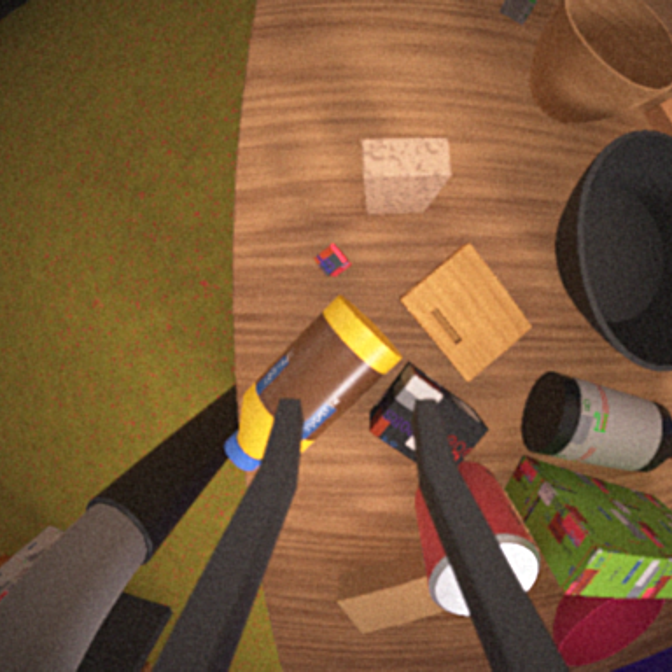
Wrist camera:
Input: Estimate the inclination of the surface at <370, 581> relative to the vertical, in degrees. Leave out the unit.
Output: 0
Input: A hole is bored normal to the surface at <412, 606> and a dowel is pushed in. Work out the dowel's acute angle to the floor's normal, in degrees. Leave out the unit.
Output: 0
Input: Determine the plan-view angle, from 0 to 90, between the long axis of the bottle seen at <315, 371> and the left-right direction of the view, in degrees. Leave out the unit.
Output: 46
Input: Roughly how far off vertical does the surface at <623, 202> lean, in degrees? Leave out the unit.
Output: 88
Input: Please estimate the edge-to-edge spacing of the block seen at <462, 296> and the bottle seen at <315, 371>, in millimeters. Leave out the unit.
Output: 24
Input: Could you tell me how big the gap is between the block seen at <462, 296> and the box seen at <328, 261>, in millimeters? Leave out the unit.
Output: 42
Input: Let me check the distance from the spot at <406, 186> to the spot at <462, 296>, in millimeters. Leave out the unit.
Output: 97
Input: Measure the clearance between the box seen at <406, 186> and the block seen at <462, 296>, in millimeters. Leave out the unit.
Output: 37
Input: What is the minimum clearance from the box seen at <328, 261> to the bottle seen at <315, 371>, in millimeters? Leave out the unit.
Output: 13
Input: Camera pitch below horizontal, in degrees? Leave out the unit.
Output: 80
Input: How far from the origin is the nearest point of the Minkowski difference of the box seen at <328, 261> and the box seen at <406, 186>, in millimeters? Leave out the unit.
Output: 33
